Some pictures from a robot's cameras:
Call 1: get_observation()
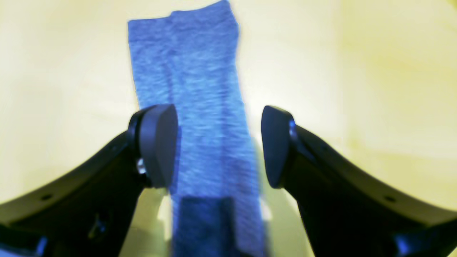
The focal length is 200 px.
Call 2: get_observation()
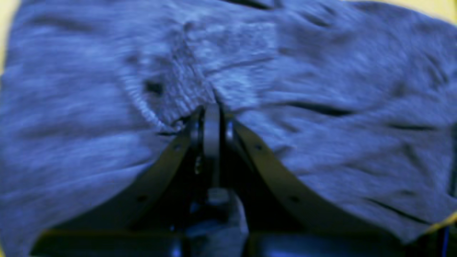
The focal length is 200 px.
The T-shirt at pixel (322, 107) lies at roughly 15.3 cm from the camera.
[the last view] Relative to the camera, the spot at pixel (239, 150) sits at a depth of 8.5 cm.
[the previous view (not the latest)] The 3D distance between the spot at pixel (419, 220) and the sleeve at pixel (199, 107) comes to 14.2 cm.
